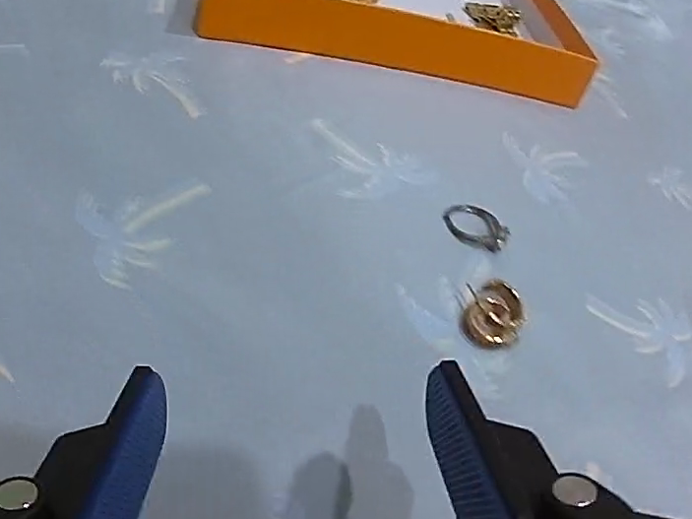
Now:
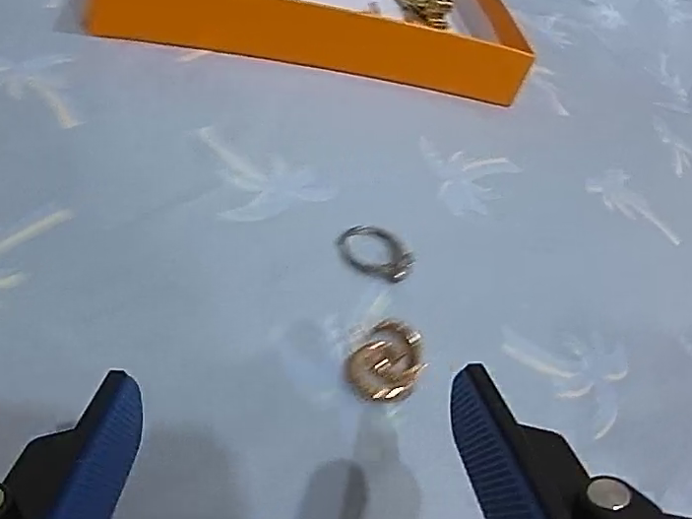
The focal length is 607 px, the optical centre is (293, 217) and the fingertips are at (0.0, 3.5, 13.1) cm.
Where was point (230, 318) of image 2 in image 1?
[359, 278]
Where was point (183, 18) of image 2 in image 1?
[286, 23]
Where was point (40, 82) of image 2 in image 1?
[161, 76]
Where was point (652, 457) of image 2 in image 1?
out of view
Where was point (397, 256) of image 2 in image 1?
[495, 229]
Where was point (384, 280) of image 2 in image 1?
[485, 249]
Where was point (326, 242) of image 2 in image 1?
[434, 217]
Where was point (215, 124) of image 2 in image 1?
[324, 117]
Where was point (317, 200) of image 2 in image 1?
[422, 183]
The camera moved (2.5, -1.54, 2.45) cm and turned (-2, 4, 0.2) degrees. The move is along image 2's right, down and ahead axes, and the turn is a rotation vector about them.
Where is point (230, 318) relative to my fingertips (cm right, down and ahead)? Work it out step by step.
In image 1: (359, 278)
Lens distortion: small
With the camera's turn undone = (359, 278) rotated by (2, -4, -0.2) degrees = (316, 256)
Parallax in x = 316 − 230 = 86 px
Pixels from centre = 316 − 293 = 23 px
Depth = (focal length × move right − pixels from centre × move ahead) / parallax = (607 × 2.5 − 23 × 2.45) / 86 = (1517.5 − 56.35) / 86 = 1461.15 / 86 = 17.0 cm
Right of the camera = (x − centre x) × depth / focal length = (230 − 293) × 17.0 / 607 = -1.8 cm
Down from the camera = (y − centre y) × depth / focal length = (318 − 217) × 17.0 / 607 = 2.8 cm
Offset = (right, down, depth) − fingertips = (-1.8, 2.8, 17.0) − (0.0, 3.5, 13.1) = (-1.8, -0.7, 3.9) cm
Would closing now pinch that exact spot? no
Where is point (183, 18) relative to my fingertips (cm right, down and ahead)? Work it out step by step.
In image 1: (286, 23)
Lens distortion: too large to triangulate
Depth ≈ 24.4 cm
Right of the camera ≈ -4.6 cm
Down from the camera ≈ -8.4 cm
Offset = (right, down, depth) − fingertips = (-4.6, -8.4, 24.4) − (0.0, 3.5, 13.1) = (-4.6, -11.9, 11.3) cm
Would closing now pinch that exact spot? no
